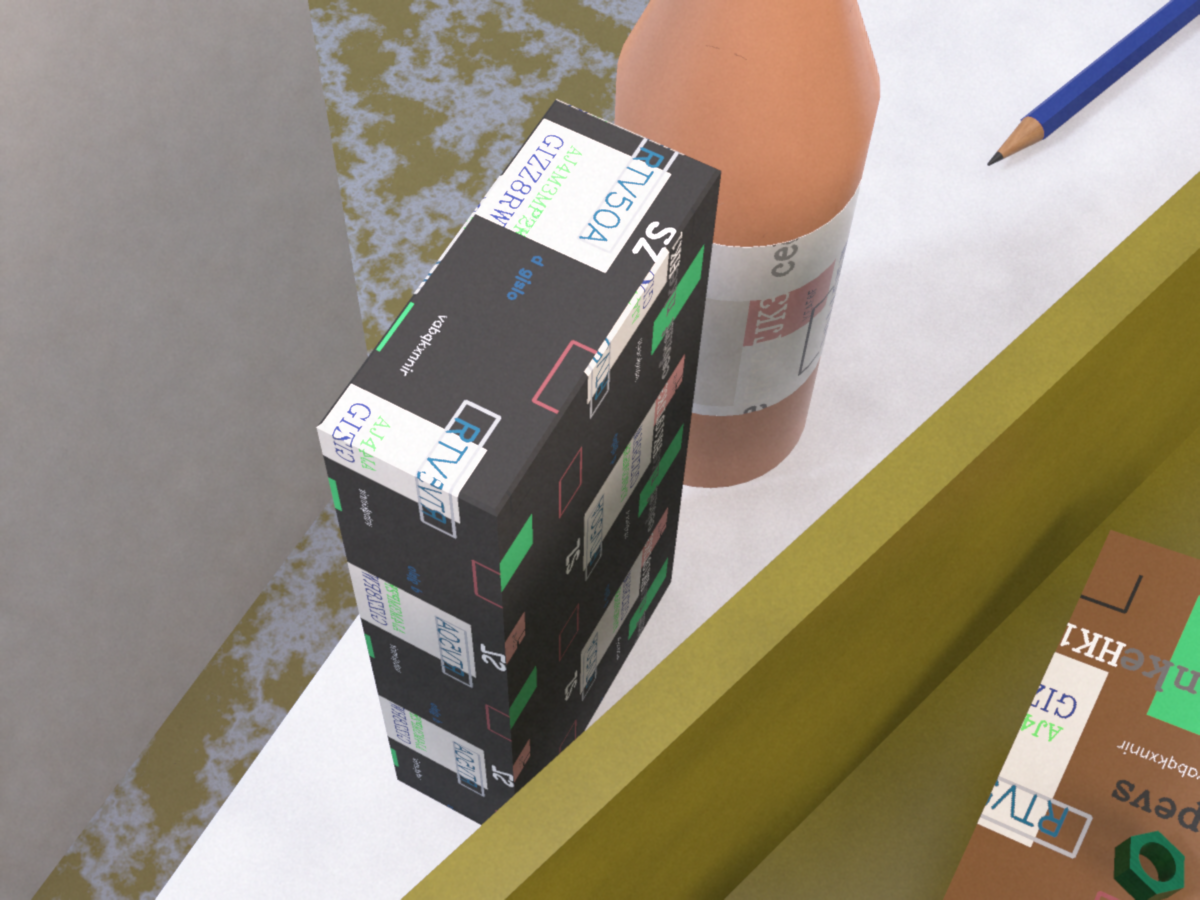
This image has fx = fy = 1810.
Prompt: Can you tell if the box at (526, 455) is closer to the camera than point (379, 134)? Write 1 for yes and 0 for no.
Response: 1

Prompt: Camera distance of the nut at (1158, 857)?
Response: About 38.6 centimeters

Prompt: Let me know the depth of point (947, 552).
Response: About 36.5 centimeters

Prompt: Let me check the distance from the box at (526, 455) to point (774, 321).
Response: About 14.8 centimeters

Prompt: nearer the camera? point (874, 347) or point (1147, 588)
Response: Point (1147, 588)

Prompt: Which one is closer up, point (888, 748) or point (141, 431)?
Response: Point (888, 748)

